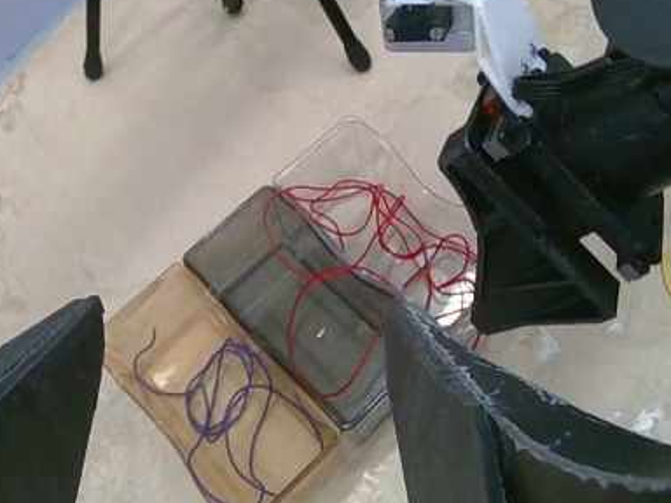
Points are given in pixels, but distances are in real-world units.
Euclidean the point at (490,245)–the point at (184,364): 11 inches.
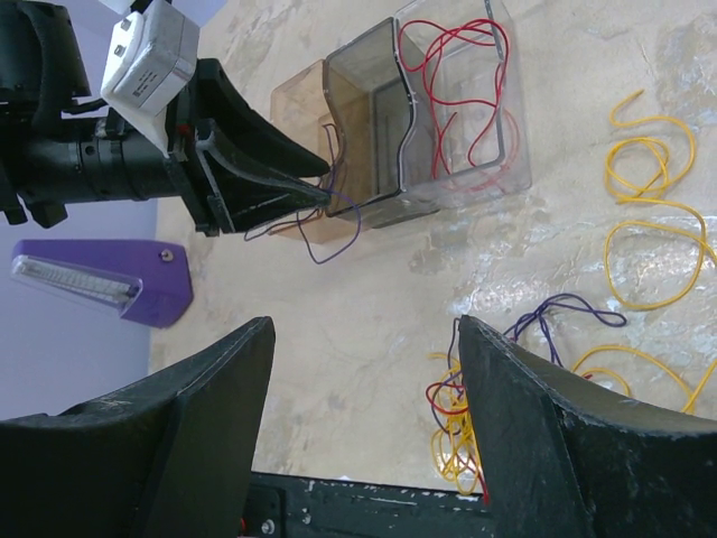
Euclidean the point at (67,71)–the point at (337,46): 12 inches.
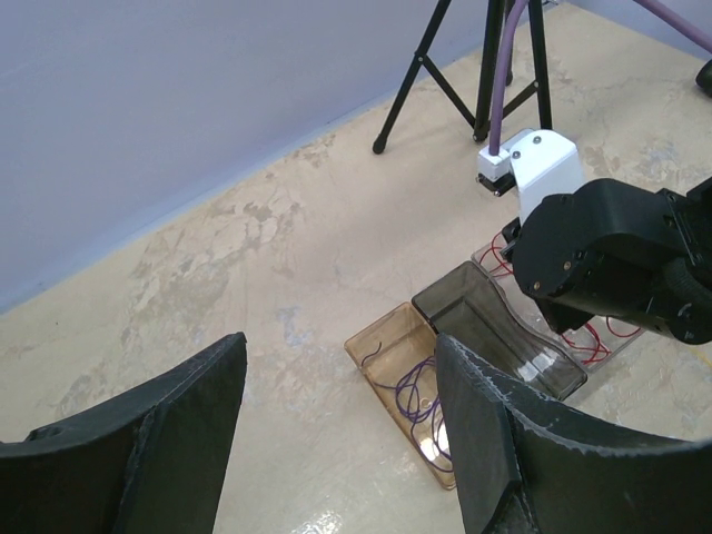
Euclidean the point at (444,215)–the point at (46,170): 20 inches.
